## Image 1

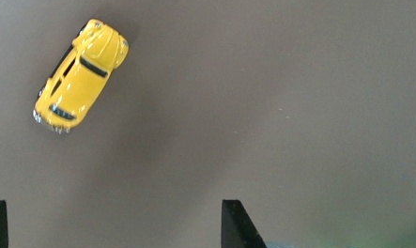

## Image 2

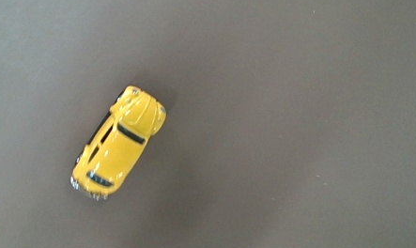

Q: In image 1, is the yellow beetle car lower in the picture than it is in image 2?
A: No
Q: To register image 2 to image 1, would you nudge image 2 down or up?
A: Up
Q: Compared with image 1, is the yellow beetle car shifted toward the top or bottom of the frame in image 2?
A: Bottom
